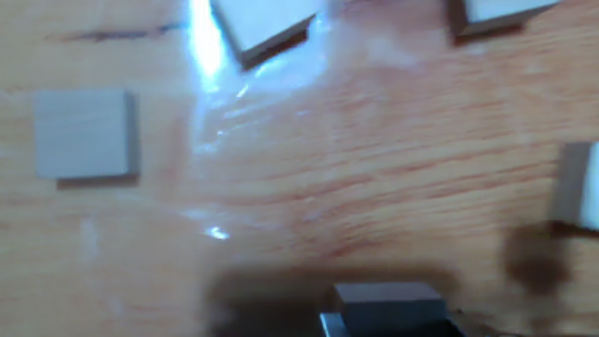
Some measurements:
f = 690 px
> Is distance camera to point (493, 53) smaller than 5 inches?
nope
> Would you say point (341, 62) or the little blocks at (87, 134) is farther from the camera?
point (341, 62)
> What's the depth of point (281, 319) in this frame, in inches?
around 10.5 inches
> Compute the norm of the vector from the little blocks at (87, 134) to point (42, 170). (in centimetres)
around 1.9 centimetres
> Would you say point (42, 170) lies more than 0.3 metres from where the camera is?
nope
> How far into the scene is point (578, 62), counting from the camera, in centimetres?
around 27.1 centimetres
